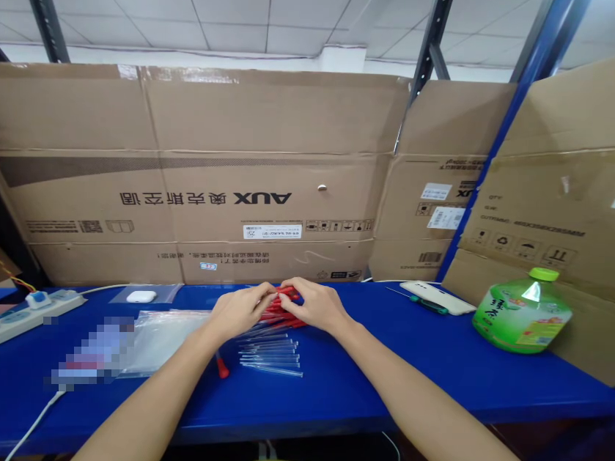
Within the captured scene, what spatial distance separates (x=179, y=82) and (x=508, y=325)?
82.4 cm

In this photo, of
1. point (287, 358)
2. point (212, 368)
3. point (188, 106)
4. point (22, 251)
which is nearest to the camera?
point (212, 368)

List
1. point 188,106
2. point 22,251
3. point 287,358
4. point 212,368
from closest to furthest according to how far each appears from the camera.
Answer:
1. point 212,368
2. point 287,358
3. point 188,106
4. point 22,251

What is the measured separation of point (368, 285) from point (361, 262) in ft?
0.30

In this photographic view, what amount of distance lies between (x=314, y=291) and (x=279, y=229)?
9.63 inches

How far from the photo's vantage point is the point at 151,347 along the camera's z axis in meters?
0.35

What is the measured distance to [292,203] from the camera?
22.02 inches

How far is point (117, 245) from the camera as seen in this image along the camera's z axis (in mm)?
527

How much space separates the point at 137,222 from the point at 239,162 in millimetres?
306

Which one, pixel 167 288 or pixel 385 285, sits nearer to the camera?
pixel 167 288

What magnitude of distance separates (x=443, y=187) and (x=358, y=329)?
0.51 metres

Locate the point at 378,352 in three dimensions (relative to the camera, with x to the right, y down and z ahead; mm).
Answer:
(102, 237, 348)

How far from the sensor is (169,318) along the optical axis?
0.43m

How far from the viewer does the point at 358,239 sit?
648 mm

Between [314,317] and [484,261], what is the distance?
485 millimetres

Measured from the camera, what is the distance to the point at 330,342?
1.420 ft

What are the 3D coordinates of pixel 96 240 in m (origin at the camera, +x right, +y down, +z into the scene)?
(-0.528, 0.033, 0.511)

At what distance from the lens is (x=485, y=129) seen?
0.61m

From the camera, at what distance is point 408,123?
0.58m

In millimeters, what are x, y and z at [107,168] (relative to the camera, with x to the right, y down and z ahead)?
(-426, -176, 452)

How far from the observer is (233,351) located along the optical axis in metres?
0.38

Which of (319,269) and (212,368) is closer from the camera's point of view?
(212,368)

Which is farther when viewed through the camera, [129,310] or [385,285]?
[385,285]
